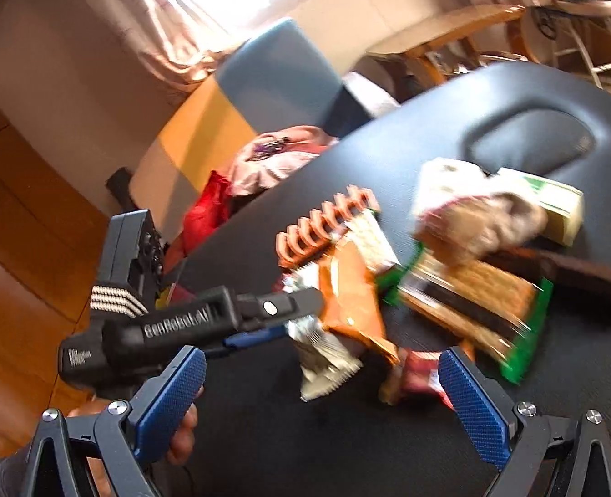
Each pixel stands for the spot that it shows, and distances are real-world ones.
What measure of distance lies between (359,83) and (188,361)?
85.8 cm

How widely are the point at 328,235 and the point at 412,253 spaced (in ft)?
0.372

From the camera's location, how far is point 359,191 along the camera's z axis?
12.47 inches

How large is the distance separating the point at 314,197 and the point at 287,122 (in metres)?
0.667

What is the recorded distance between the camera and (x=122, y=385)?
0.114 metres

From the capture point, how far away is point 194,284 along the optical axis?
0.551 metres

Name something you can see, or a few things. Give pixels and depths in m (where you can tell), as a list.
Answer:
- snack packet (349, 305)
- dark brown bar (572, 274)
- green-edged cracker packet (467, 305): 0.151 m

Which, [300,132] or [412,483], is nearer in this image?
[412,483]

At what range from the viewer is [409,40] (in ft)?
2.219

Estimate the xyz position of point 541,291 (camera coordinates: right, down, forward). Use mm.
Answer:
(137, 23, 119)

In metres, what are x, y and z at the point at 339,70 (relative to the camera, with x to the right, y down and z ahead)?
(0.144, -0.816, 1.091)

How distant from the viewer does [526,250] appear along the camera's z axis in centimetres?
14.1

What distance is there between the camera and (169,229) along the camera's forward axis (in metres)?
1.302

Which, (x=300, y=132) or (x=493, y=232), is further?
(x=300, y=132)

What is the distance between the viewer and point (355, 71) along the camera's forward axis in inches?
42.91

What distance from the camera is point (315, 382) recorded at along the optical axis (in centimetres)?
17.8

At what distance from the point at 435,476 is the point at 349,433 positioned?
0.238 ft

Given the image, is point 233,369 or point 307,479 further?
point 233,369
